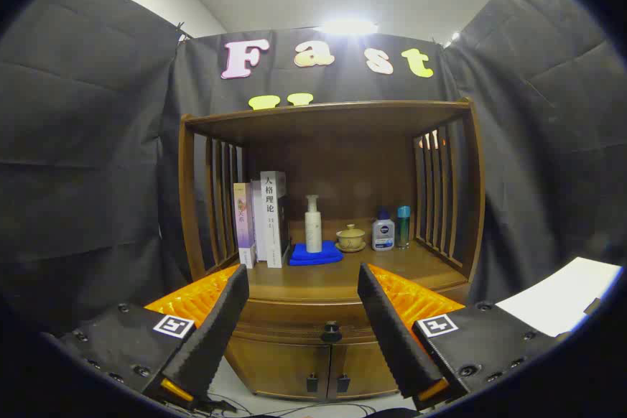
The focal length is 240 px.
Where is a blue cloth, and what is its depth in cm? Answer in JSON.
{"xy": [303, 259], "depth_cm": 53.3}
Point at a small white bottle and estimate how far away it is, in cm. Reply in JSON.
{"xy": [383, 227], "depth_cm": 58.7}
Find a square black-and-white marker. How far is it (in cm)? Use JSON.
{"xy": [172, 325], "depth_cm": 5.8}
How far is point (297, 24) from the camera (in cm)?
161.0
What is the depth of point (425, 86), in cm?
102.0
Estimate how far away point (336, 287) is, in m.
0.39
